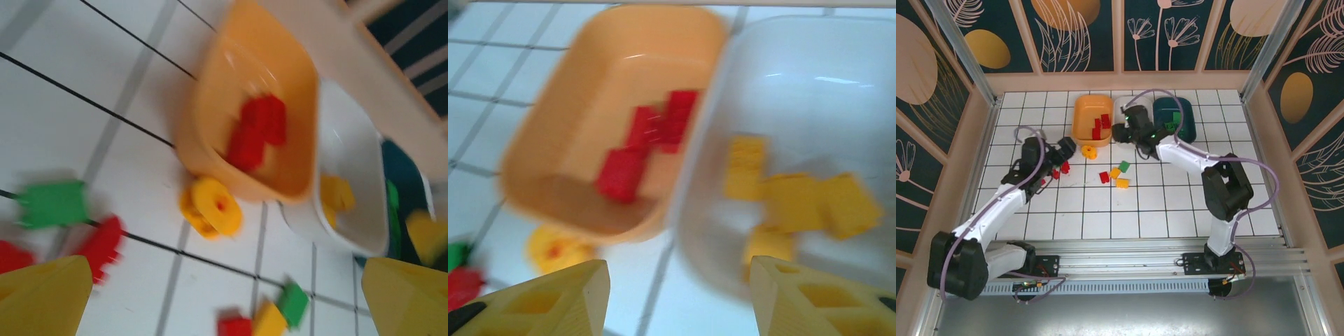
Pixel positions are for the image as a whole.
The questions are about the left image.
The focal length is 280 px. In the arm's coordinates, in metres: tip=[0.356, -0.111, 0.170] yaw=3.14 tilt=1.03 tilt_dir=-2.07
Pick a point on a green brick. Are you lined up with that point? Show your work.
Green brick: pixel (52, 203)
Spot straight below the gripper: (106, 276)
Gap right in the picture ≈ -0.041 m
Gap up in the picture ≈ 0.048 m
Picture right, in the arm's axes = (cos(yaw), sin(yaw)) = (cos(3.14), sin(3.14)) = (-1.000, 0.002)
Picture up, in the arm's axes = (-sin(yaw), cos(yaw)) = (-0.002, -1.000)
Move = gap right × picture right + gap up × picture up = -0.041 × (-1.000, 0.002) + 0.048 × (-0.002, -1.000) = (0.041, -0.048) m
Target = tip + move = (0.356, -0.111) + (0.041, -0.048) = (0.397, -0.159) m
Length of the move = √(0.041² + (-0.048)²) = 0.063 m
Lined up (within 0.02 m)? 0.063 ≥ 0.02, so no
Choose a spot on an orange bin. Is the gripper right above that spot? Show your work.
Orange bin: pixel (210, 119)
Spot straight below the gripper: (106, 276)
Gap right in the picture ≈ 0.098 m
Gap up in the picture ≈ 0.176 m
Picture right, in the arm's axes = (cos(yaw), sin(yaw)) = (cos(3.14), sin(3.14)) = (-1.000, 0.002)
Picture up, in the arm's axes = (-sin(yaw), cos(yaw)) = (-0.002, -1.000)
Move = gap right × picture right + gap up × picture up = 0.098 × (-1.000, 0.002) + 0.176 × (-0.002, -1.000) = (-0.098, -0.176) m
Target = tip + move = (0.356, -0.111) + (-0.098, -0.176) = (0.258, -0.287) m
Length of the move = √((-0.098)² + (-0.176)²) = 0.201 m
Lined up (within 0.02 m)? 0.201 ≥ 0.02, so no
